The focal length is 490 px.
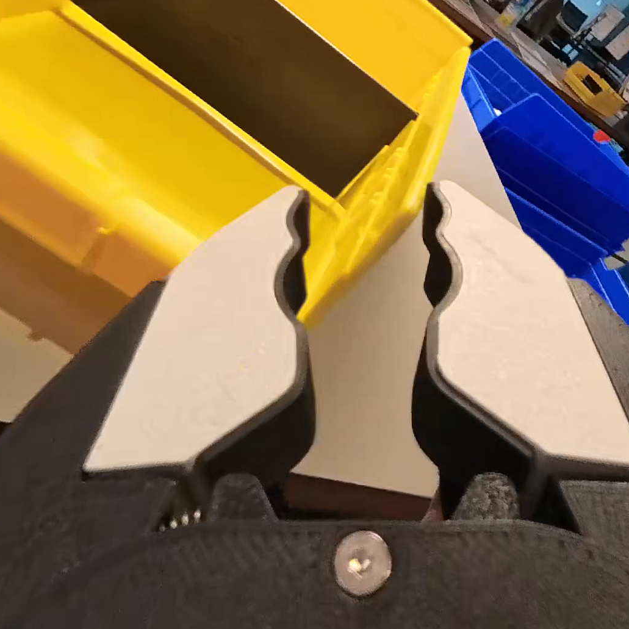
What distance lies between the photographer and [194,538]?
0.059 meters

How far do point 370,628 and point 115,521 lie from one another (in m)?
0.032

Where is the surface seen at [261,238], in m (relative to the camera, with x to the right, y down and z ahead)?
(-0.010, -0.017, 0.106)

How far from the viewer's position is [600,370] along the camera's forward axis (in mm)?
73

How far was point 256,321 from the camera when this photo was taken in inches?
3.46

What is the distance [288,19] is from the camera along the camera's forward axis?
22.9cm

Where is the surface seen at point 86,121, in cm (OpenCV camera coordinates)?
(-10.5, -9.3, 23.1)

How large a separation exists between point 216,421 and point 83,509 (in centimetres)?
1.7

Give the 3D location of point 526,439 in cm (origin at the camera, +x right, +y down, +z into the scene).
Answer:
(2.9, 1.6, 6.7)

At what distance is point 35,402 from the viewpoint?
80 mm

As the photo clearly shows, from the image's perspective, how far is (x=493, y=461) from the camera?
6.8 centimetres

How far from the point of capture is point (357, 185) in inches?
10.86

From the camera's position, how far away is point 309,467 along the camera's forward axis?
0.654ft

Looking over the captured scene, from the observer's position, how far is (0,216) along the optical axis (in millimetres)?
159
